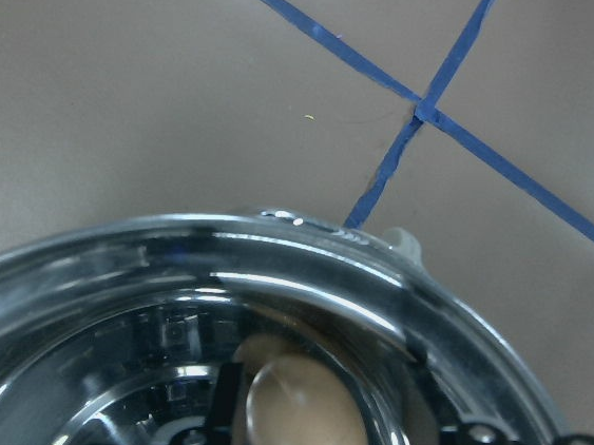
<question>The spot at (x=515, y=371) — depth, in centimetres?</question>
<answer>15.7 centimetres</answer>
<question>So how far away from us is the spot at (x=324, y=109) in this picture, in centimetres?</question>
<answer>27.5 centimetres</answer>
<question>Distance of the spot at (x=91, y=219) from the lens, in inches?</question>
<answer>9.5 inches</answer>
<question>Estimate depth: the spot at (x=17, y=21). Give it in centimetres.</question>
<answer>24.1 centimetres</answer>
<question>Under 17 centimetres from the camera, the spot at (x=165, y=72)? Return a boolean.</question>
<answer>false</answer>
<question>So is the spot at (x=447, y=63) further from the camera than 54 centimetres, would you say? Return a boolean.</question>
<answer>false</answer>
